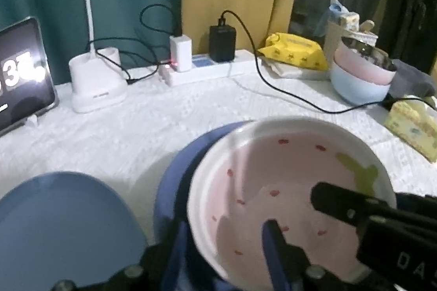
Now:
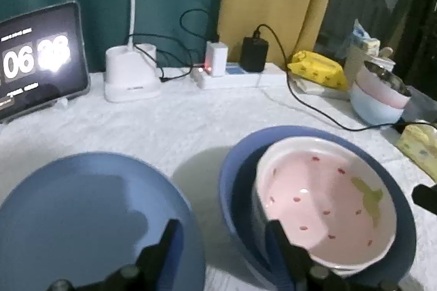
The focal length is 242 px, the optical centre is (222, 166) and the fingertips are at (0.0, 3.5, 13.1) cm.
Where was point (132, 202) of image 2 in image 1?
[92, 216]
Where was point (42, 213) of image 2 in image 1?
[13, 237]
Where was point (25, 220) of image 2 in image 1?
out of view
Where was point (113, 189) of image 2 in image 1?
[72, 207]
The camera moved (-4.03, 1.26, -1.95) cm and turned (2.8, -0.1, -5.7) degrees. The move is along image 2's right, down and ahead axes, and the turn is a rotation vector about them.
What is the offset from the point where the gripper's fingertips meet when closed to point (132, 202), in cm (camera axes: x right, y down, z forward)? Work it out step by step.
Match in image 1: (92, 216)
Lens distortion: too large to triangulate
Estimated depth ≈ 20.6 cm
Right of the camera ≈ -8.1 cm
Down from the camera ≈ 3.2 cm
Offset = (right, down, depth) − fingertips = (-8.1, 3.2, 20.6) − (0.0, 3.5, 13.1) = (-8.1, -0.3, 7.5) cm
Would the fingertips close on that exact spot? no
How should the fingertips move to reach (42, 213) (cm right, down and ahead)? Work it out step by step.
Match in image 1: (13, 237)
Lens distortion: too large to triangulate
Estimated depth ≈ 17.6 cm
Right of the camera ≈ -16.8 cm
Down from the camera ≈ 4.4 cm
Offset = (right, down, depth) − fingertips = (-16.8, 4.4, 17.6) − (0.0, 3.5, 13.1) = (-16.8, 0.9, 4.5) cm
Would the fingertips close on that exact spot? no
